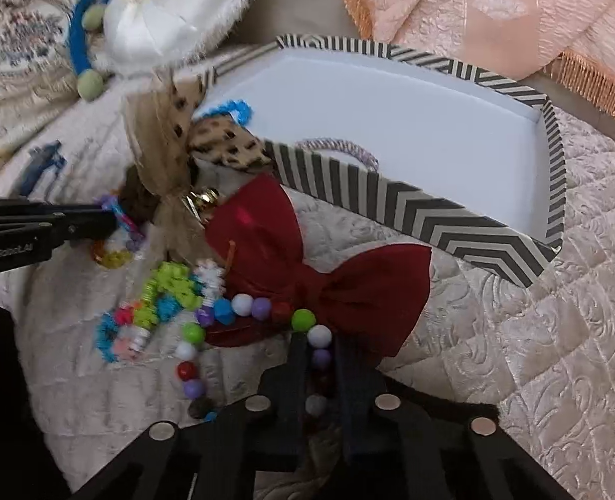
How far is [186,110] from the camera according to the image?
132 mm

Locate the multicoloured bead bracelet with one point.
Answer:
(190, 362)

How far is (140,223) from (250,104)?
165 mm

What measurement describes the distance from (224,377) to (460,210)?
13.2 centimetres

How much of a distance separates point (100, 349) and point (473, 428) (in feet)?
0.556

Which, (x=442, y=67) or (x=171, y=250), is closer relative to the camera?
(x=171, y=250)

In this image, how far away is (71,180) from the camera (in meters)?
0.251

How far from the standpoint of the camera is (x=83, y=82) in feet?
1.362

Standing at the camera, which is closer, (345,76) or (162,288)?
(162,288)

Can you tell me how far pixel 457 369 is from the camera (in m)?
0.121

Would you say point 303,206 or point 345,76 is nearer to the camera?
point 303,206

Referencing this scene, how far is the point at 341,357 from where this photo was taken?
0.330ft

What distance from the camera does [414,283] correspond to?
0.386 ft

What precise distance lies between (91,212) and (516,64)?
46.6cm

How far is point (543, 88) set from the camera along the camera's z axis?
275mm

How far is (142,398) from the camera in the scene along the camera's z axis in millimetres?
122

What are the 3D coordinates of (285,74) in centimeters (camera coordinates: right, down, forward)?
(-2.6, -20.6, 32.2)

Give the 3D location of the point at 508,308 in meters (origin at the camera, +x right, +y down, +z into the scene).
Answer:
(0.105, 0.030, 0.136)
